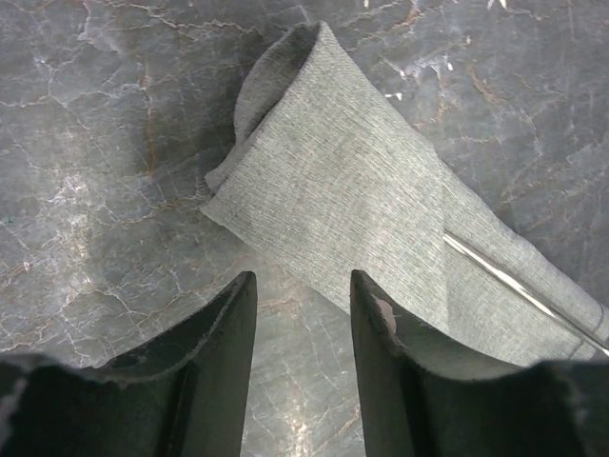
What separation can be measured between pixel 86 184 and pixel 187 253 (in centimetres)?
4.9

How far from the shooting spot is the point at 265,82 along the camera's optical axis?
16.0cm

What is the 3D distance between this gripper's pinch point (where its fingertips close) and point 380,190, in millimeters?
56

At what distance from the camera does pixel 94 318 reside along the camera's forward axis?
17.4 cm

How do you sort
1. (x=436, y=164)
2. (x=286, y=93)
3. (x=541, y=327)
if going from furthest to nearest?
(x=541, y=327), (x=436, y=164), (x=286, y=93)

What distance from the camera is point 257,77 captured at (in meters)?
0.160

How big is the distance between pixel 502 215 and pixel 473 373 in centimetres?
20.1

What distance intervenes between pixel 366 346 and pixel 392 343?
2.0cm

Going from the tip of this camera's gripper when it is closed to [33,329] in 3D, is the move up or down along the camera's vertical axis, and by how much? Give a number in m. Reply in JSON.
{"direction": "down", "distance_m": 0.022}

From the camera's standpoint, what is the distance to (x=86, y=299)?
17.1 centimetres

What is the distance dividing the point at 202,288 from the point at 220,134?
6.9 centimetres

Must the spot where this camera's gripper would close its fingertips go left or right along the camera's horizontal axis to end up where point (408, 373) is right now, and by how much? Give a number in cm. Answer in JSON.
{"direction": "right", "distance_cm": 1.7}

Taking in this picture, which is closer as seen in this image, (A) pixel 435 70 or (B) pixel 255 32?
(B) pixel 255 32

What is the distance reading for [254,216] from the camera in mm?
159

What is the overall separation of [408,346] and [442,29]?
0.168m

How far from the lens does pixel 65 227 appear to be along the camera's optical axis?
160mm

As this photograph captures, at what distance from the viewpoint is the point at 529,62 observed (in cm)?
21.7

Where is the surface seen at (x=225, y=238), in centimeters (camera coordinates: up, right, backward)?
(-0.5, -3.5, -18.5)

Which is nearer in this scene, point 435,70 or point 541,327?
point 435,70

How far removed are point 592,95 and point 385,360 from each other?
244mm

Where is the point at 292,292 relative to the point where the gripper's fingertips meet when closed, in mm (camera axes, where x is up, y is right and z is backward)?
(-13, -5, -55)

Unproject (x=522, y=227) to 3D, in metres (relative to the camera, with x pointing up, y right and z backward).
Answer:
(0.001, 0.133, -0.248)

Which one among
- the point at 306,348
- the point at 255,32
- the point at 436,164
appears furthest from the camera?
the point at 306,348

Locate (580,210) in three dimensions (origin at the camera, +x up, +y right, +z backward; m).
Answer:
(0.011, 0.179, -0.263)

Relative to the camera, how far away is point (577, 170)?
0.251 meters

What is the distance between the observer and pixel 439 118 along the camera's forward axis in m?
0.206
